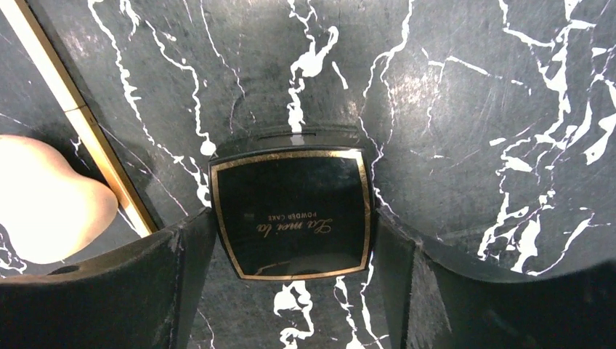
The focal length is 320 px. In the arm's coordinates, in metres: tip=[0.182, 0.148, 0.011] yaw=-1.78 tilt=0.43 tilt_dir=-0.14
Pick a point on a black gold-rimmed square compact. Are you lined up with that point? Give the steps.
Black gold-rimmed square compact: pixel (293, 196)
Where the gripper would land: (292, 214)
Error right in the image ~ 0.002 m
Error up in the image ~ 0.020 m
Image right, in the arm's axes = (cos(yaw), sin(yaw)) = (cos(-1.78), sin(-1.78)) = (-0.208, -0.978)
Image up, in the arm's axes = (-sin(yaw), cos(yaw)) = (0.978, -0.208)
Move = error right * image right + error up * image up = 0.002 * (-0.208, -0.978) + 0.020 * (0.978, -0.208) = (0.019, -0.006) m
Target = tip + move = (0.182, 0.148) + (0.019, -0.006) = (0.201, 0.142) m
Distance to move = sqrt(0.019**2 + (-0.006)**2) = 0.01992 m
Lined up (within 0.02 m)? 0.01992 < 0.02, so yes
